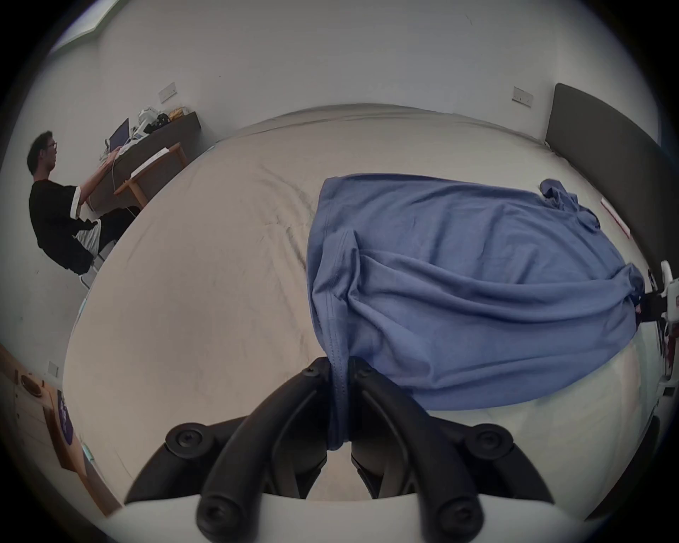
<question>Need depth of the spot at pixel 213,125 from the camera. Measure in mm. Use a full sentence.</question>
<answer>From where the picture was taken, the spot at pixel 213,125 is about 885 mm away.</answer>
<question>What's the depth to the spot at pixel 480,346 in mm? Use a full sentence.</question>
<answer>The range from the camera to the spot at pixel 480,346 is 135 mm.</answer>
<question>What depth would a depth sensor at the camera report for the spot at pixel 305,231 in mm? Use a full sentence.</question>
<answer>The depth at the spot at pixel 305,231 is 249 mm.</answer>
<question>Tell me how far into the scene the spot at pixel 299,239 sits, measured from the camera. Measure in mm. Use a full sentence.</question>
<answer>The camera is separated from the spot at pixel 299,239 by 241 mm.</answer>
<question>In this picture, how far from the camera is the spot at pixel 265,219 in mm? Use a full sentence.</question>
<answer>The camera's distance to the spot at pixel 265,219 comes out to 276 mm.</answer>
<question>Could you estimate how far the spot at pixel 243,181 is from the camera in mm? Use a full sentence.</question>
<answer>Seen from the camera, the spot at pixel 243,181 lies at a depth of 379 mm.</answer>
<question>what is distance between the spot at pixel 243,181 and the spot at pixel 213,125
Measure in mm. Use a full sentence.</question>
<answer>The distance separating the spot at pixel 243,181 and the spot at pixel 213,125 is roughly 1081 mm.</answer>
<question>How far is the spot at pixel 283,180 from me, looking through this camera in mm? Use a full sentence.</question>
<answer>The depth of the spot at pixel 283,180 is 347 mm.</answer>
